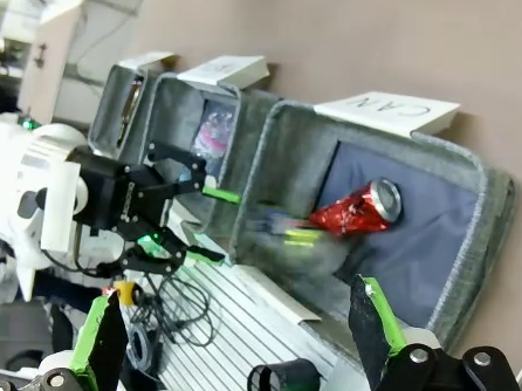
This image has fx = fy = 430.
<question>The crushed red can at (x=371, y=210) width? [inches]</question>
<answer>approx. 1.8 in</answer>
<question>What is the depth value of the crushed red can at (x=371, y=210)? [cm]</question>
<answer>approx. 44.5 cm</answer>
